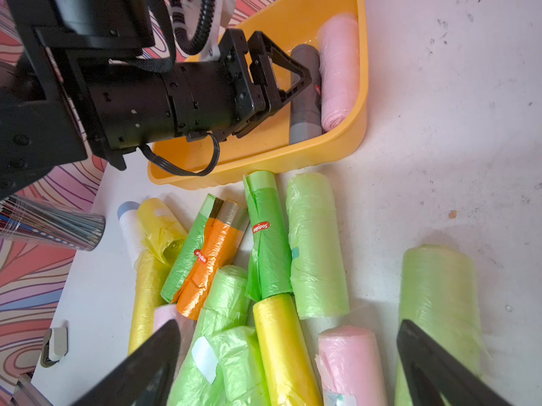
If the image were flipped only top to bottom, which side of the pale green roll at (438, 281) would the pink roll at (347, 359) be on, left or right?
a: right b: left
b
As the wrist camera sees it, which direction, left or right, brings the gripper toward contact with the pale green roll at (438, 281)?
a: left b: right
b
